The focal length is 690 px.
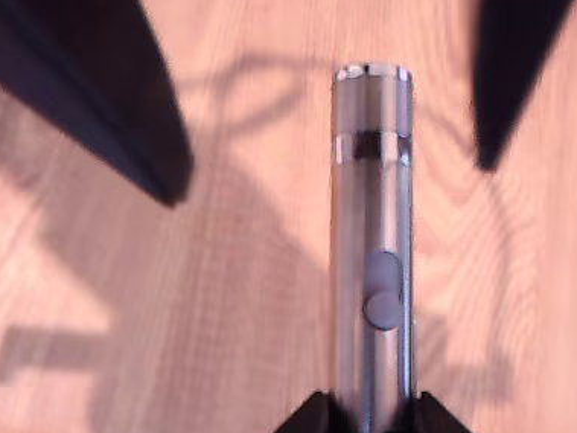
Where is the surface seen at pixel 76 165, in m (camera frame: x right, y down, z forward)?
(-0.082, -0.020, 0.285)

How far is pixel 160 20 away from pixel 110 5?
22.4 cm

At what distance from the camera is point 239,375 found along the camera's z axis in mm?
274

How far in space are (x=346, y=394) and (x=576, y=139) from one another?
0.855 feet

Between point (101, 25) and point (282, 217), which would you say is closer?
point (101, 25)

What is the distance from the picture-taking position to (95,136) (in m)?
0.091

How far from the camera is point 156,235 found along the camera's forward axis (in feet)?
0.928

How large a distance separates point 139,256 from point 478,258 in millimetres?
147

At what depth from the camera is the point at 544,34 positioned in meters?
0.072

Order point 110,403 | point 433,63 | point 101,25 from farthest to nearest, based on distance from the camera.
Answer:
point 433,63 > point 110,403 > point 101,25

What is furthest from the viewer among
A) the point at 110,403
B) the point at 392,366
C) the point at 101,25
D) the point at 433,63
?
the point at 433,63

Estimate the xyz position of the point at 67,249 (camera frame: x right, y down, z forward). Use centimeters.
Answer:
(-8.4, 1.3, 27.5)

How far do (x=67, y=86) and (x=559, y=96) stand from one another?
30.5 centimetres

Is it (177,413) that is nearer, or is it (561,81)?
(177,413)

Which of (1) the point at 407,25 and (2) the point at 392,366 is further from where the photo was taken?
(1) the point at 407,25

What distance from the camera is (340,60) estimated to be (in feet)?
1.052

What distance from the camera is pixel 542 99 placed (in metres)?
0.337

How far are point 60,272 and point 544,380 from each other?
0.209m

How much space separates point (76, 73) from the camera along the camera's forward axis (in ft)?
0.278

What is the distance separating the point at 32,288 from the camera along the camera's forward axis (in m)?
0.269

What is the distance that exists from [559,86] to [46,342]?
26.3 centimetres

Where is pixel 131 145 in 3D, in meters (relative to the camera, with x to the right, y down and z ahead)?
(-0.020, -0.009, 0.093)

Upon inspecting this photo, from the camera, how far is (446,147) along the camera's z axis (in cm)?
32.0
